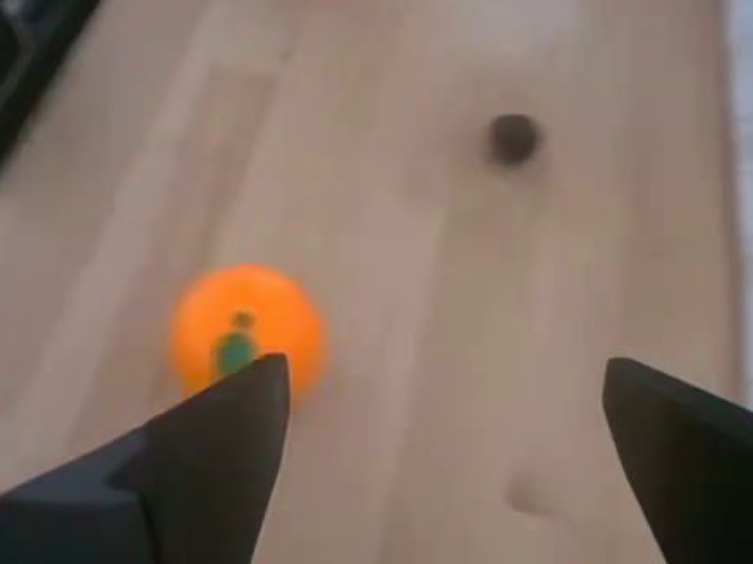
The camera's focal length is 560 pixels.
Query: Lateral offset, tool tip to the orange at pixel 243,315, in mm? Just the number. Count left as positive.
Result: +62
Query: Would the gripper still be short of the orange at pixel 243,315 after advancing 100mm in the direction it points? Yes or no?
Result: No.
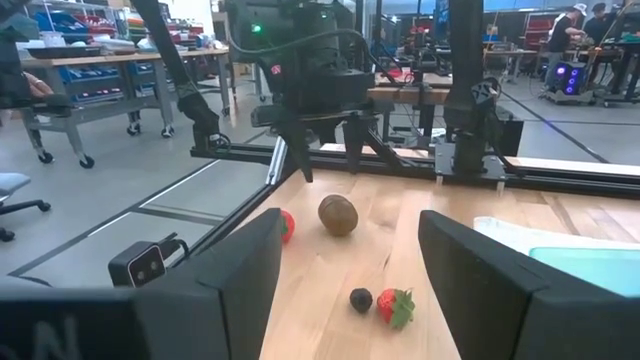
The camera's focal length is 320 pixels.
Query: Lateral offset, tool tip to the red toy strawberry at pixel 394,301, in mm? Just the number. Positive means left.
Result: -62
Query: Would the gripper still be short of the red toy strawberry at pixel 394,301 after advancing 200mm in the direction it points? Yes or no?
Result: No.
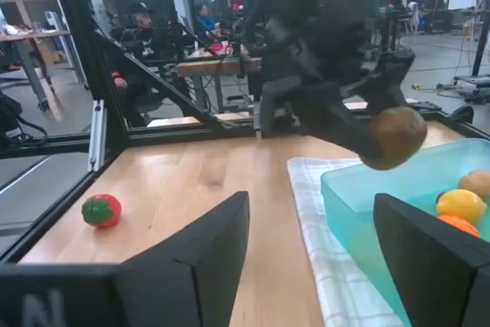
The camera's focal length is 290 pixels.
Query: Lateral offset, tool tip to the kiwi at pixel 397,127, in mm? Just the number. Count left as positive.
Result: -84
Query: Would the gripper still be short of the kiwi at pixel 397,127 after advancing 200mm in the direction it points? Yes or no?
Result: No.
